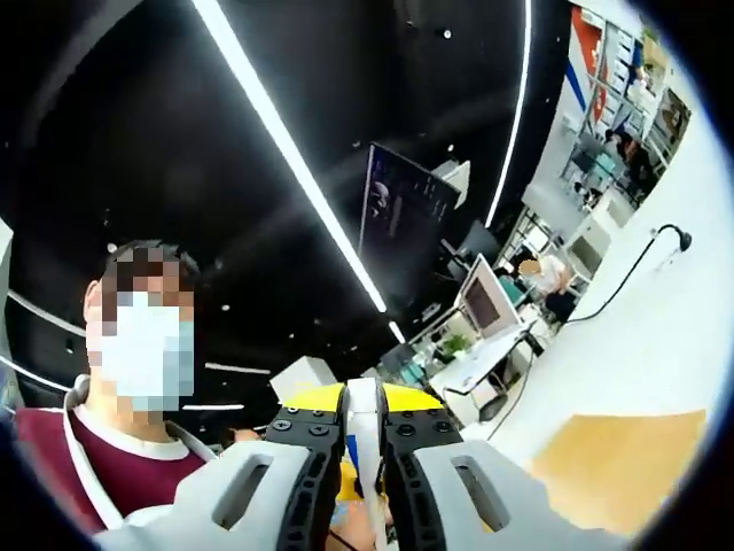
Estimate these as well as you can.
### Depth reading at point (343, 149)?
9.0 feet

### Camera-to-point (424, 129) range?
9.9 feet

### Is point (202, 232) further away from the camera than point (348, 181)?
No

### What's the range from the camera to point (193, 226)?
7.5 feet

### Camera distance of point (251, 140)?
6.5 feet

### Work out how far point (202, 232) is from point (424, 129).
10.9 feet

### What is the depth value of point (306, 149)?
8.3 feet

